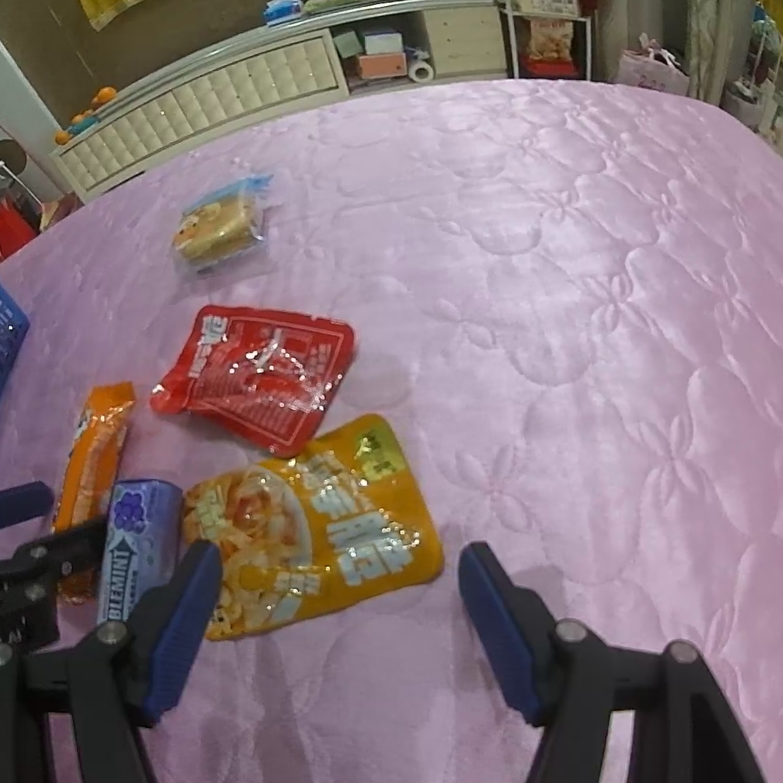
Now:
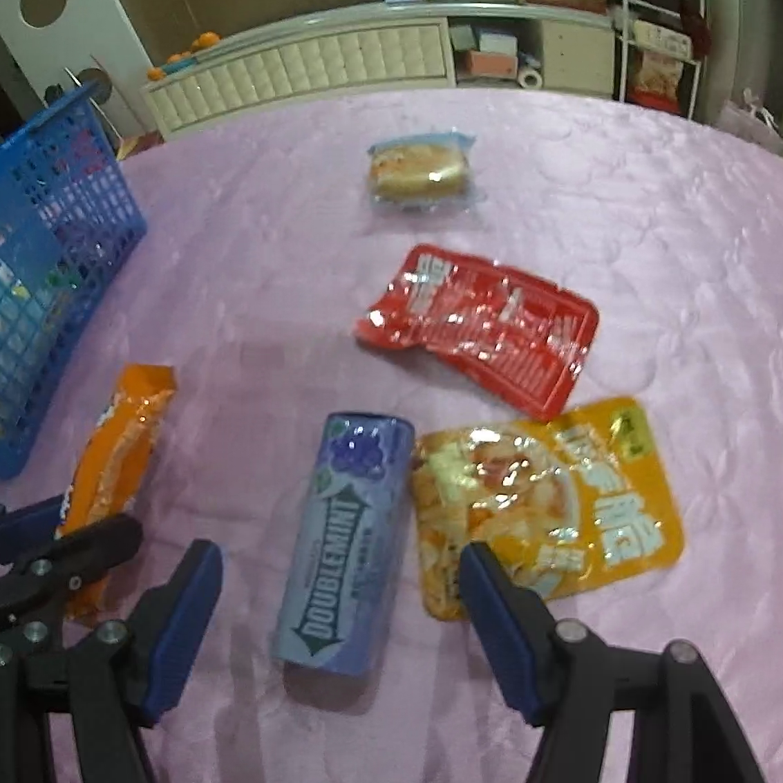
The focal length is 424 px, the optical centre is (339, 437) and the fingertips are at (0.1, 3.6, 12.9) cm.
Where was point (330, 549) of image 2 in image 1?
[114, 588]
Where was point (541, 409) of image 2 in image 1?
[287, 445]
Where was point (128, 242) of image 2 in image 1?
[15, 340]
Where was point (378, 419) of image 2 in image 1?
[143, 482]
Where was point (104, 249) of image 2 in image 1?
out of view
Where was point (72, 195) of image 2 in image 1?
out of view
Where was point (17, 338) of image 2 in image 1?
out of view
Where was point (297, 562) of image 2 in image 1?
[100, 599]
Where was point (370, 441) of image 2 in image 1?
[136, 501]
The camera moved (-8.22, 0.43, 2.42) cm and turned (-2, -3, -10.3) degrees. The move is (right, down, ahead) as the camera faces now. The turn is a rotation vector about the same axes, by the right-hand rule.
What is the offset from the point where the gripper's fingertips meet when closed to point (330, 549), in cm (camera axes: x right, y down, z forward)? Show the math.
In image 1: (114, 588)
Lens distortion: too large to triangulate
Depth by eye ≈ 11.8 cm
Right of the camera = (x - centre x) * depth / focal length = (330 - 339) * 11.8 / 424 = -0.3 cm
Down from the camera = (y - centre y) * depth / focal length = (549 - 437) * 11.8 / 424 = 3.1 cm
Offset = (right, down, depth) - fingertips = (-0.3, 3.1, 11.8) - (0.1, 3.6, 12.9) = (-0.4, -0.5, -1.1) cm
Would closing now pinch that exact spot? yes
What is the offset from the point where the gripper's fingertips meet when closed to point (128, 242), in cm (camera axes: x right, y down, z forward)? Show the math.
In image 1: (15, 340)
Lens distortion: too large to triangulate
Depth by eye ≈ 24.7 cm
Right of the camera ≈ -14.7 cm
Down from the camera ≈ -13.6 cm
Offset = (right, down, depth) - fingertips = (-14.7, -13.6, 24.7) - (0.1, 3.6, 12.9) = (-14.8, -17.2, 11.8) cm
Would closing now pinch that exact spot? no
